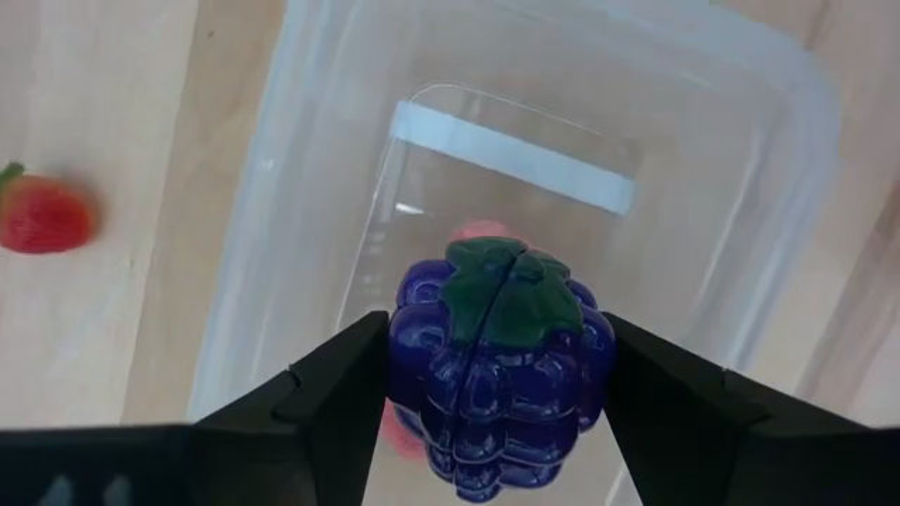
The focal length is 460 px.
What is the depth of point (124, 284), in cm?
15.8
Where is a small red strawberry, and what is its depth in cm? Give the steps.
Location: (48, 217)
Edges: (48, 177), (48, 252)
Size in the image = 252 - 177 = 75 px
True size ≈ 2.4 cm
Depth = focal length · true size / size in the image = 460 · 2.4 / 75 = 14.7 cm
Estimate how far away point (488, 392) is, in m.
0.079
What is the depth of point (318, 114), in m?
0.149
